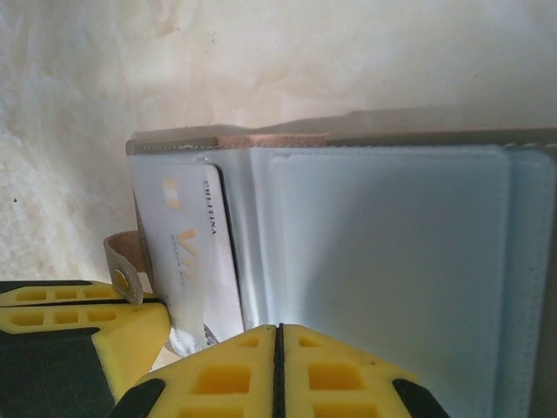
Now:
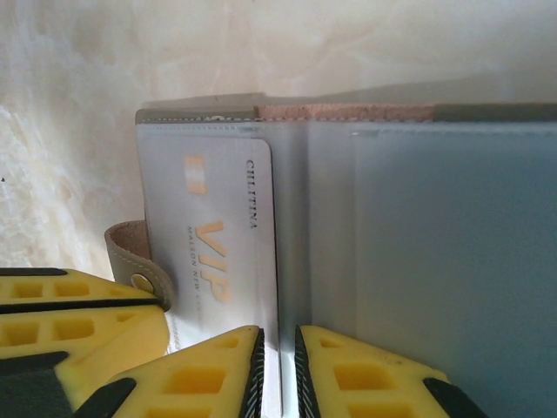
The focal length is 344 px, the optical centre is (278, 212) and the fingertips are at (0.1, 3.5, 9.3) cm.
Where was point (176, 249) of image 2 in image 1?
[165, 253]
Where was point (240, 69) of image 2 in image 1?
[201, 103]
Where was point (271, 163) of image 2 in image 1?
[220, 182]
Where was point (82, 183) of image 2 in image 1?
[84, 199]
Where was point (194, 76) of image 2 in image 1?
[168, 108]
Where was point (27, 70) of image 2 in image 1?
[36, 104]
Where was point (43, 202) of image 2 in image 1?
[51, 218]
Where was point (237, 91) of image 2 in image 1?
[199, 120]
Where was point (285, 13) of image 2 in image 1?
[228, 62]
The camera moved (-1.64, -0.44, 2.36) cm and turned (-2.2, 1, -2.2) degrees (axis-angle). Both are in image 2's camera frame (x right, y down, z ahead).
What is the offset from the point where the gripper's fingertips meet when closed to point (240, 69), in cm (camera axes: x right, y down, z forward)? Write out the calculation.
Same point in image 1: (201, 103)
Lens distortion: small
With the camera's turn undone = (201, 103) rotated by (2.2, -1, 2.2) degrees = (198, 85)
Disparity in x = 198 − 240 = -42 px
Pixels from centre = 198 − 278 = -80 px
Depth = (focal length × move right − pixels from centre × move ahead) ÷ disparity = (344 × (-1.64) − (-80) × 2.36) ÷ (-42) = (-564.16 − (-188.8)) ÷ (-42) = -375.36 ÷ (-42) = 8.9 cm
Right of the camera = (x − centre x) × depth ÷ focal length = (240 − 278) × 8.9 ÷ 344 = -1.0 cm
Down from the camera = (y − centre y) × depth ÷ focal length = (69 − 212) × 8.9 ÷ 344 = -3.7 cm
Offset = (right, down, depth) − fingertips = (-1.0, -3.7, 8.9) − (0.1, 3.5, 9.3) = (-1.1, -7.2, -0.4) cm
Between the fingers? no
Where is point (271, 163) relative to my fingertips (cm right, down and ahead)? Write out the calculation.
Same point in image 1: (220, 182)
Lens distortion: small
With the camera's turn undone = (220, 182) rotated by (2.2, -1, 2.2) degrees = (215, 166)
Disparity in x = 215 − 271 = -56 px
Pixels from centre = 215 − 278 = -63 px
Depth = (focal length × move right − pixels from centre × move ahead) ÷ disparity = (344 × (-1.64) − (-63) × 2.36) ÷ (-56) = (-564.16 − (-148.68)) ÷ (-56) = -415.48 ÷ (-56) = 7.4 cm
Right of the camera = (x − centre x) × depth ÷ focal length = (271 − 278) × 7.4 ÷ 344 = -0.2 cm
Down from the camera = (y − centre y) × depth ÷ focal length = (163 − 212) × 7.4 ÷ 344 = -1.1 cm
Offset = (right, down, depth) − fingertips = (-0.2, -1.1, 7.4) − (0.1, 3.5, 9.3) = (-0.3, -4.6, -1.9) cm
Between the fingers? no
